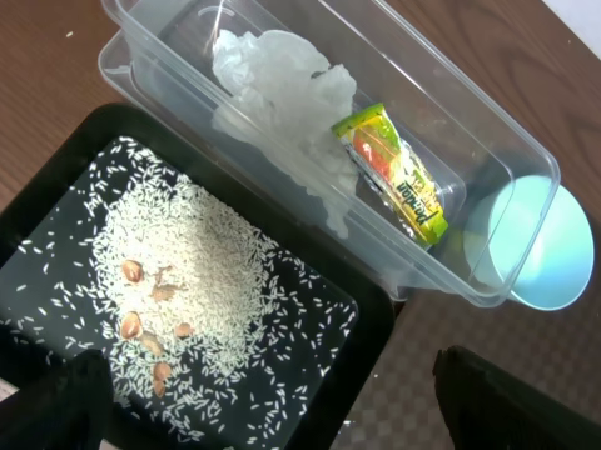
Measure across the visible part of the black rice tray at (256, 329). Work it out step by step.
Real span: about 28.5 cm
Opposite edges: (10, 206), (340, 421)
Span in pixels = sqrt((340 - 10)^2 + (421 - 206)^2) = 394 px
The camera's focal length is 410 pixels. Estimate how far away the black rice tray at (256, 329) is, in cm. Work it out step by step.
Depth = focal length * real span / span in pixels = 410 * 28.5 / 394 = 29.7 cm
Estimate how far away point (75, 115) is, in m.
0.310
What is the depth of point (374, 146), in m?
0.354
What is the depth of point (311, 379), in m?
0.330
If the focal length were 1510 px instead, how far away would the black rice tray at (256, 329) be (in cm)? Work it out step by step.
Depth = focal length * real span / span in pixels = 1510 * 28.5 / 394 = 109.2 cm
